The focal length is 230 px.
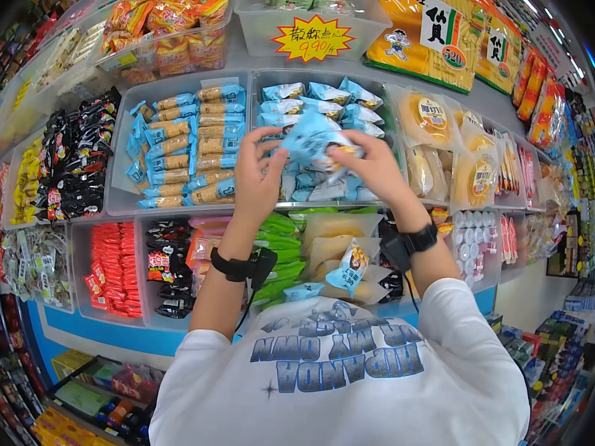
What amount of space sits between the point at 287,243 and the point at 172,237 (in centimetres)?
30.0

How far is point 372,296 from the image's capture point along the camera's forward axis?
1.508ft

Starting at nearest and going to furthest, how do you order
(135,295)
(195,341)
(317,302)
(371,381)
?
(371,381) < (195,341) < (317,302) < (135,295)

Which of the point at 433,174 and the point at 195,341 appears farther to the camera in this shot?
the point at 433,174

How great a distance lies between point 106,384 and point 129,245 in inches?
51.48

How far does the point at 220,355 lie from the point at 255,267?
0.156m

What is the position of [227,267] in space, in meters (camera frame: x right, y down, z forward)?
(-0.105, 0.067, 0.329)

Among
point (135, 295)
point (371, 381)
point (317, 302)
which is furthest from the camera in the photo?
point (135, 295)

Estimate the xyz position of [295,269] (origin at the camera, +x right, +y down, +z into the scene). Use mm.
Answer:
(-5, 103, 507)

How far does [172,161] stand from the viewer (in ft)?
1.454

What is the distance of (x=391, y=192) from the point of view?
1.008 ft

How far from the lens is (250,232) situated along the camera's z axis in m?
0.328

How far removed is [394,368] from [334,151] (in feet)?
0.944

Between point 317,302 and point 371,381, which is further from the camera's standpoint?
point 317,302

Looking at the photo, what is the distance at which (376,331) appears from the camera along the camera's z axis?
0.248m

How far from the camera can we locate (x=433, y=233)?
30.8cm

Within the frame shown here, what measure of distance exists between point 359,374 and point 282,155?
28.1 centimetres

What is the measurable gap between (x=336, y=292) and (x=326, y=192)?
0.196m

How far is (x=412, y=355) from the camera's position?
0.200m

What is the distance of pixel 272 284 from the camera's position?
0.498 metres

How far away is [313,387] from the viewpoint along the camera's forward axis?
0.643 feet

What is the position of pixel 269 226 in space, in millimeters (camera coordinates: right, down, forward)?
(-58, 6, 476)

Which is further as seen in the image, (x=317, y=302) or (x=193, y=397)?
(x=317, y=302)
